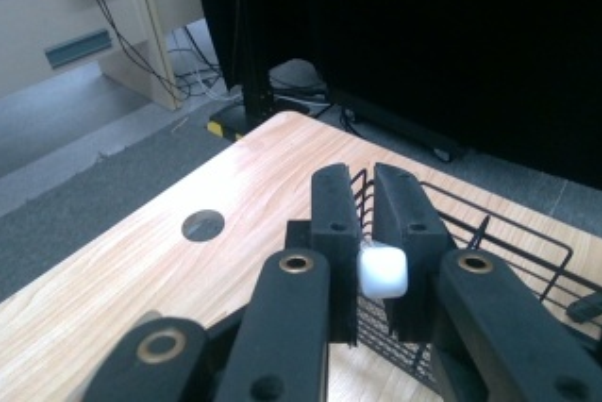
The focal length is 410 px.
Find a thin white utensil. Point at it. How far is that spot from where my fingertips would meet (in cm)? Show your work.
Where the fingertips would meet: at (352, 202), depth: about 11.4 cm
Thin white utensil: at (382, 272), depth: about 7.8 cm
Forward = object depth - fingertip depth = 7.8 - 11.4 = -3.6 cm
Right of the fingertips: about 0.3 cm
Down from the fingertips: about 1.1 cm
Distance = sqrt(forward^2 + right^2 + down^2) = sqrt((-3.6)^2 + 0.3^2 + 1.1^2) = 3.8 cm
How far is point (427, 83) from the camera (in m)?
1.349
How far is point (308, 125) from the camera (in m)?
0.630
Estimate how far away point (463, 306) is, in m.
0.062
